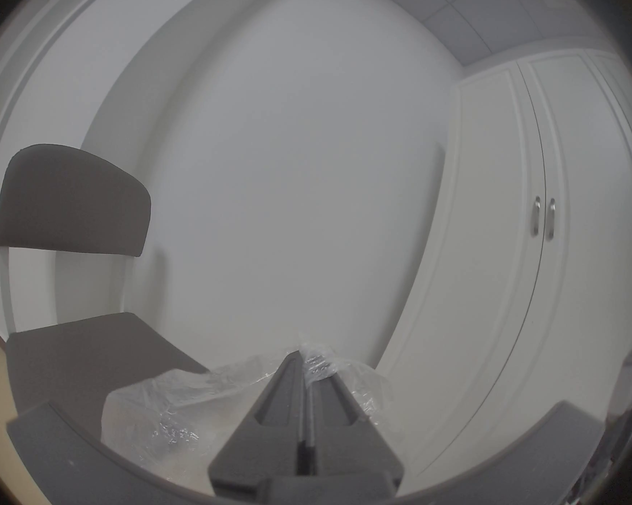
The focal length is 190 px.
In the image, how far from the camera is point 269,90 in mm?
556

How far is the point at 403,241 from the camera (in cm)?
88.7

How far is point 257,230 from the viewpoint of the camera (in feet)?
2.06

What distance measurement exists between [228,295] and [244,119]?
63.2cm

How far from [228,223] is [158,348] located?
42.7cm

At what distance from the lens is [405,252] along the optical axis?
0.90m

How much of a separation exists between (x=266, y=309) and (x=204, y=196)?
1.513 feet

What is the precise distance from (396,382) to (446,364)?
0.665 feet

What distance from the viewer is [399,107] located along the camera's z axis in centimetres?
77.1

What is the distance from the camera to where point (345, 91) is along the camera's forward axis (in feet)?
2.17

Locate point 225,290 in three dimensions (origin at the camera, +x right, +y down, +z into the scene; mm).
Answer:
(-321, 135, 614)

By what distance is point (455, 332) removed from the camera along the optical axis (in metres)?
0.46

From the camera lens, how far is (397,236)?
864mm

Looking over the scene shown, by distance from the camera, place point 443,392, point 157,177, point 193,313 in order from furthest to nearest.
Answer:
point 193,313, point 157,177, point 443,392

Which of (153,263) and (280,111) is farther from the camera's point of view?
(280,111)

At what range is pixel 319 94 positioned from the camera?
62.6 cm

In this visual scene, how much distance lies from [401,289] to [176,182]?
1.10m

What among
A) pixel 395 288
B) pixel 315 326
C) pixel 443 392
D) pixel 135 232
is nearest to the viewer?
pixel 135 232

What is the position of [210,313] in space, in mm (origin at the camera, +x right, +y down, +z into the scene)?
(-383, 222, 602)

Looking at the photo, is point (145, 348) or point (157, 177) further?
point (157, 177)

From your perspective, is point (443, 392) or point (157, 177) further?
point (157, 177)

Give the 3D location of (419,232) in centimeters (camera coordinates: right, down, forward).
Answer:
(54.9, -10.9, 92.5)

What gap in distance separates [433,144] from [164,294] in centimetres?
147.3
